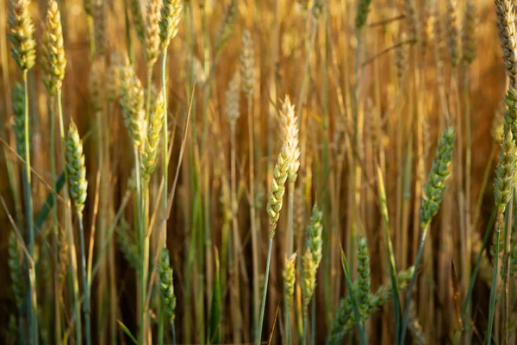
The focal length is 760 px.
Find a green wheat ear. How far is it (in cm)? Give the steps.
Pixel: (504, 181)
Edge pixels: (494, 254), (513, 126)
Apparent size = √((513 − 494)² + (254 − 126)²) = 129 px
Actual size ≈ 9.9 cm
Distance from the camera = focal length × actual size ÷ apparent size = 760 × 9.9 ÷ 129 = 58.3 cm
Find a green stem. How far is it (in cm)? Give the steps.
Pixel: (251, 205)
Edge pixels: (247, 97), (256, 333)
Apparent size = √((256 − 247)² + (333 − 97)²) = 236 px
Actual size ≈ 23.9 cm
Distance from the camera = focal length × actual size ÷ apparent size = 760 × 23.9 ÷ 236 = 77.0 cm
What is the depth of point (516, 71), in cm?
58.5
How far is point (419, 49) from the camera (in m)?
0.840
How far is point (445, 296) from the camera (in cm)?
89.8
